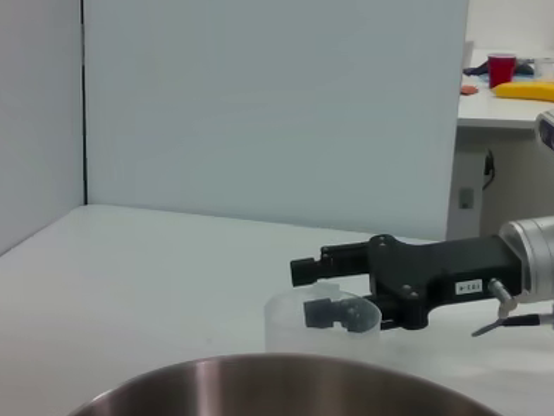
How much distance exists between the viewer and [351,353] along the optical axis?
522 mm

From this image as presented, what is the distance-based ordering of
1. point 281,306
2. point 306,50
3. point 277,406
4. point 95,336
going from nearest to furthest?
point 277,406
point 281,306
point 95,336
point 306,50

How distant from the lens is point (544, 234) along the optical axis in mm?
573

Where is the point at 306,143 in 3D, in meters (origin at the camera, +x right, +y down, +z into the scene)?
(0.031, -0.067, 0.886)

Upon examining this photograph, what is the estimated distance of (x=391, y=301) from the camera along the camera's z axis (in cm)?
56.7

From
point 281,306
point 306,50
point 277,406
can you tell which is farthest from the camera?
point 306,50

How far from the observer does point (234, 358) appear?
16.64 inches

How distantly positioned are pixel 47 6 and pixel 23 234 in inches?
8.82

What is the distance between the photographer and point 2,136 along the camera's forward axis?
0.761 meters

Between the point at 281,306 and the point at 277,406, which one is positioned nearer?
the point at 277,406

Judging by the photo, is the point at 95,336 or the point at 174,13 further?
the point at 174,13

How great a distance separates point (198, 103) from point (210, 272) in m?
0.204

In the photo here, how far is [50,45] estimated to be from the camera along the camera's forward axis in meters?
0.824

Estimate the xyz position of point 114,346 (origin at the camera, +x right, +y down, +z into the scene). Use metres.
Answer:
(-0.120, 0.103, 0.638)

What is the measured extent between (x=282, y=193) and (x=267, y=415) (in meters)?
0.504

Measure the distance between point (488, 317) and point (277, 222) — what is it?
27.6cm

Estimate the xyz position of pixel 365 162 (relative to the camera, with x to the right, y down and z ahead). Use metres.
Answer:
(0.090, -0.046, 0.881)

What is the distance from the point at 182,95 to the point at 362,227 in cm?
23.4

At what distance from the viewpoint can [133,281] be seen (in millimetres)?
757

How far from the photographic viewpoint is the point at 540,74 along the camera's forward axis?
2.262 meters

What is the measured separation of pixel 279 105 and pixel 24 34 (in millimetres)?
263

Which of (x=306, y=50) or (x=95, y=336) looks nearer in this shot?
(x=95, y=336)

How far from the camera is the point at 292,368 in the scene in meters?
0.427
